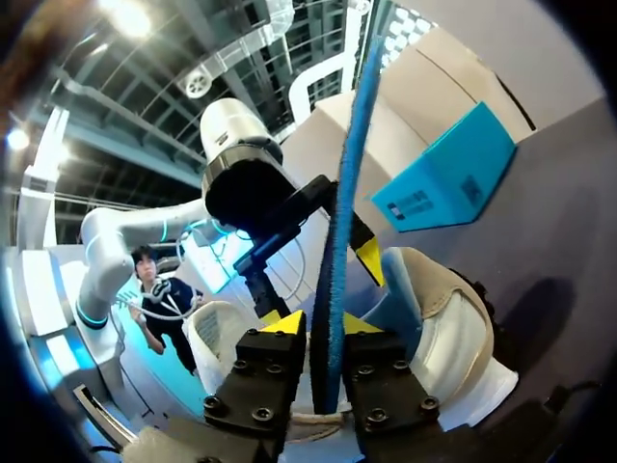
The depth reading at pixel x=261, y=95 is 14.2 ft.
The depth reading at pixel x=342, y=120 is 5.2 ft.
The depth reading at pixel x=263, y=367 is 0.2 ft.
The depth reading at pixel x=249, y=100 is 13.8 ft.
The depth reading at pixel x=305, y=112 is 16.0 ft.
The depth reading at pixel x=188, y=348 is 2.7 ft.
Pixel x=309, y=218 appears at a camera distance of 6.4 ft.
